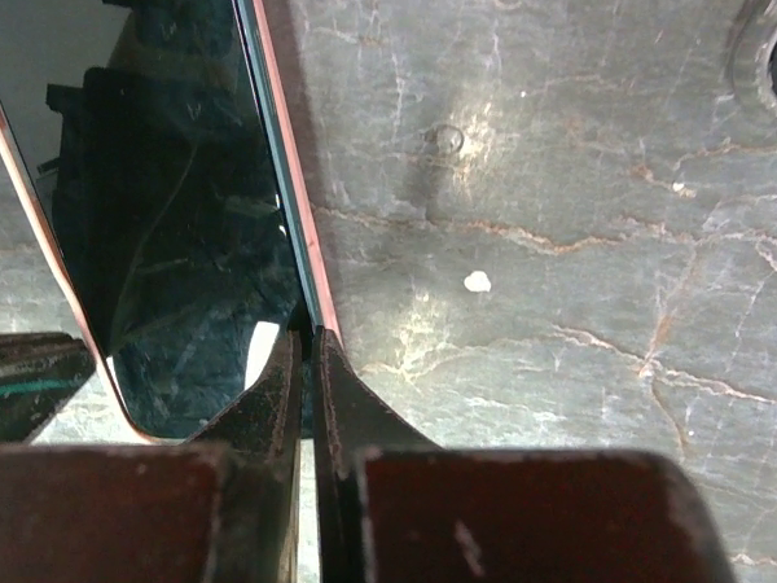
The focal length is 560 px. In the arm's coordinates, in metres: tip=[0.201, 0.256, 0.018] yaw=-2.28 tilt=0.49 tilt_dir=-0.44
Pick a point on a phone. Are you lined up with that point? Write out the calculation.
Phone: at (115, 52)
Where the gripper would land: (315, 309)
Error right in the image ≈ -0.049 m
Error up in the image ≈ 0.073 m
Image right, in the arm's axes = (cos(yaw), sin(yaw)) = (cos(-2.28), sin(-2.28)) = (-0.651, -0.759)
Image up, in the arm's axes = (-sin(yaw), cos(yaw)) = (0.759, -0.651)
Move = error right * image right + error up * image up = -0.049 * (-0.651, -0.759) + 0.073 * (0.759, -0.651) = (0.087, -0.010) m
New position = tip + move = (0.201, 0.256) + (0.087, -0.010) = (0.288, 0.246) m
Length of the move = sqrt(0.087^2 + (-0.010)^2) = 0.088 m
Lined up (within 0.02 m)? 0.088 >= 0.02, so no
